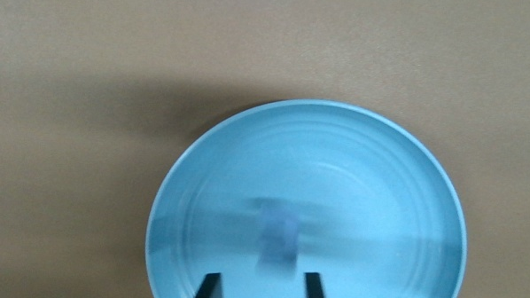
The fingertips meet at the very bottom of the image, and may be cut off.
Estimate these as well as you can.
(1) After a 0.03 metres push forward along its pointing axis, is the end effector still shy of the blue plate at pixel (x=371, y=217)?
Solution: Yes.
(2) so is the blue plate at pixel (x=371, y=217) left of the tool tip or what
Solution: No.
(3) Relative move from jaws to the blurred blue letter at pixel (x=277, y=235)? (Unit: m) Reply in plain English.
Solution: To get to the blurred blue letter at pixel (x=277, y=235): 0.006 metres right, 0.005 metres up and 0.064 metres forward.
